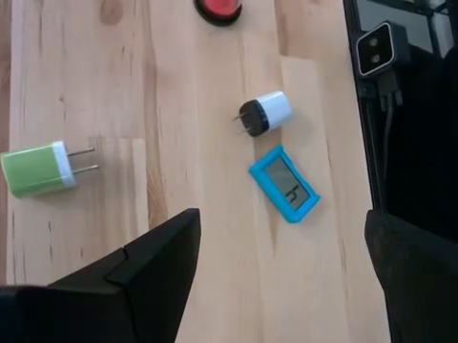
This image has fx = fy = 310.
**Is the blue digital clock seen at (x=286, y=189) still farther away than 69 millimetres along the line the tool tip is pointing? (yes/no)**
yes

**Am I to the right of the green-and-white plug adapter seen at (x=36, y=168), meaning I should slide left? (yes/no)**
yes

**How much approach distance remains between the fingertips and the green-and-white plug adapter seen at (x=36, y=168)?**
80 millimetres

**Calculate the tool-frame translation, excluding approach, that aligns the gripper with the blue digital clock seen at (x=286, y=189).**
right 18 millimetres; down 51 millimetres

